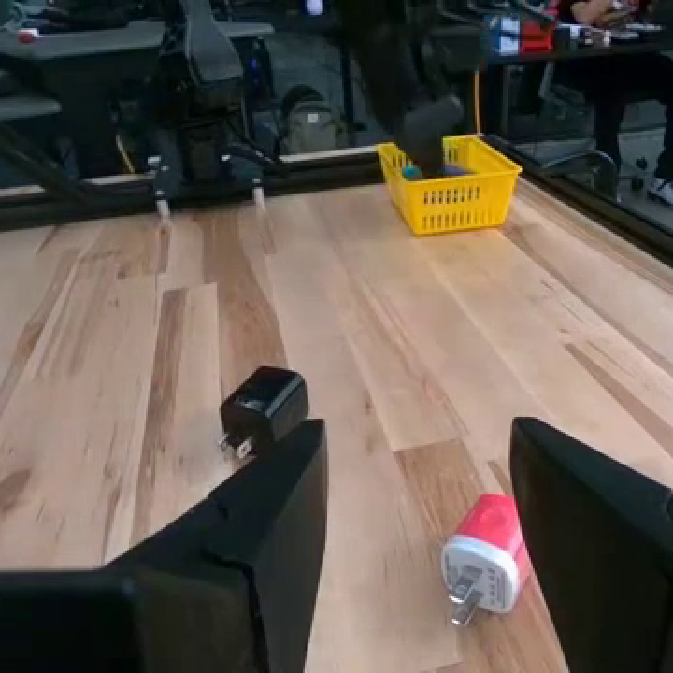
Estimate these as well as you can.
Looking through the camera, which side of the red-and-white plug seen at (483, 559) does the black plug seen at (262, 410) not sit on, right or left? right
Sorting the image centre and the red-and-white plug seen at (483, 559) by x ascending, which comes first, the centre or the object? the centre
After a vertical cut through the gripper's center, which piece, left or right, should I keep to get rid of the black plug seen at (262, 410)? right
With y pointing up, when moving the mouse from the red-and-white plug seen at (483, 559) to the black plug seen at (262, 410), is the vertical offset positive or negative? positive
